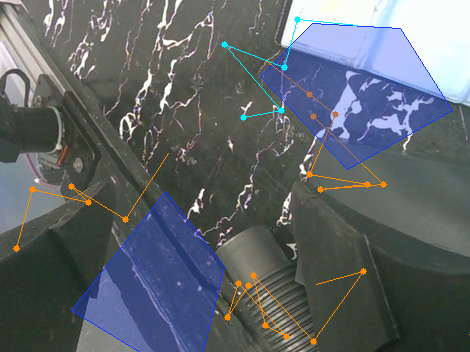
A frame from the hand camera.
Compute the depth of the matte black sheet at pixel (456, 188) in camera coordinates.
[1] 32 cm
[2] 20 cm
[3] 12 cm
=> 2
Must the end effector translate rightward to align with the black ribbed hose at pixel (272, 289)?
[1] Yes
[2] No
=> 1
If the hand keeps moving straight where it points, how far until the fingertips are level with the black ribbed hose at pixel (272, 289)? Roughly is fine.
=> 1 cm
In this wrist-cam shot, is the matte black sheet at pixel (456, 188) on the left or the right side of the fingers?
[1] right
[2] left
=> 1
